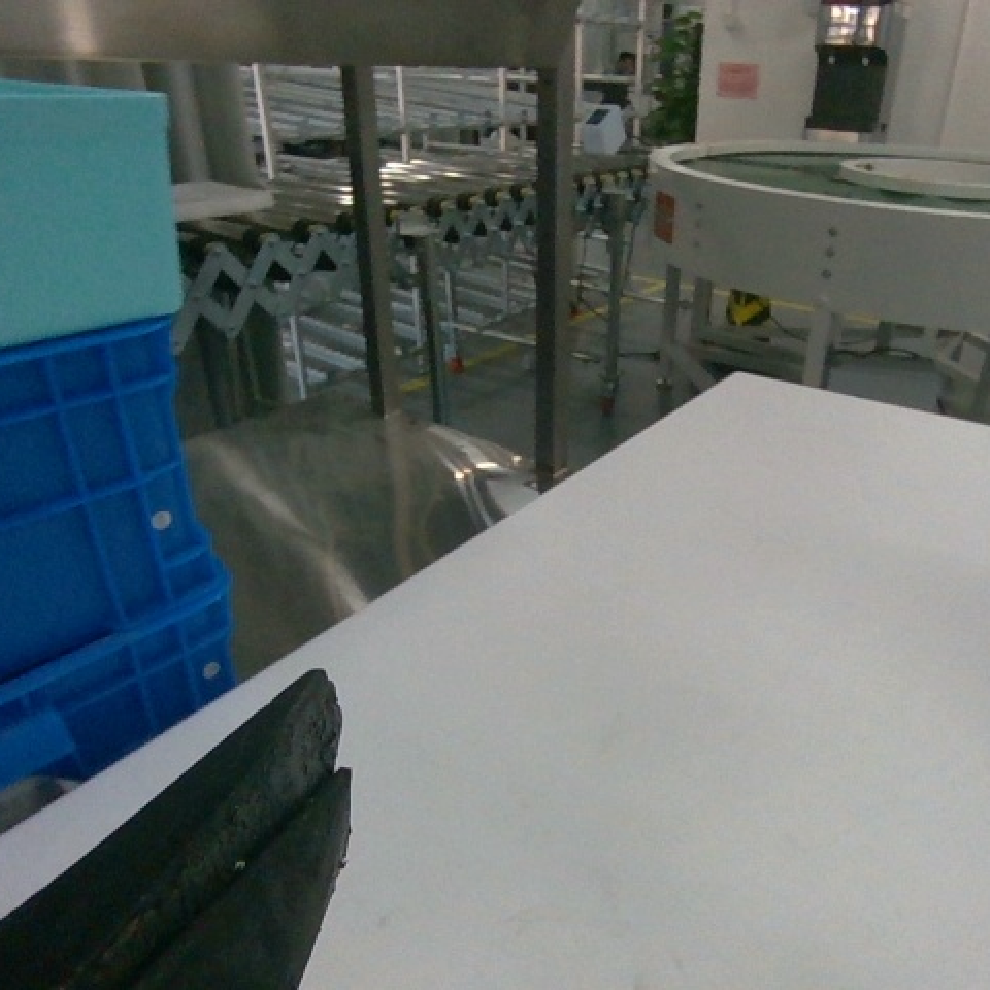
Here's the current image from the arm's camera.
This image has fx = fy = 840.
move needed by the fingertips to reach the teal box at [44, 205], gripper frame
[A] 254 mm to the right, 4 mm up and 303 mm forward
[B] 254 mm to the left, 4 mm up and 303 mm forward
B
